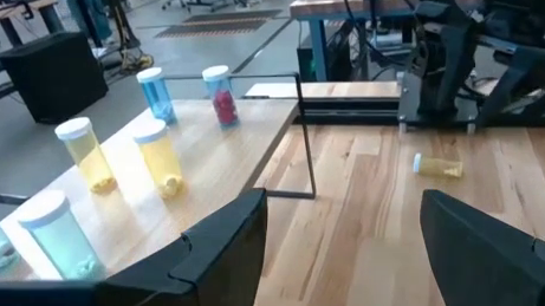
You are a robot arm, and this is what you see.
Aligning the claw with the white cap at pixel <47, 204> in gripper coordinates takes 16.7 centimeters left and 5.5 centimeters down.
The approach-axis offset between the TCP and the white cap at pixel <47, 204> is 9.8 centimeters.
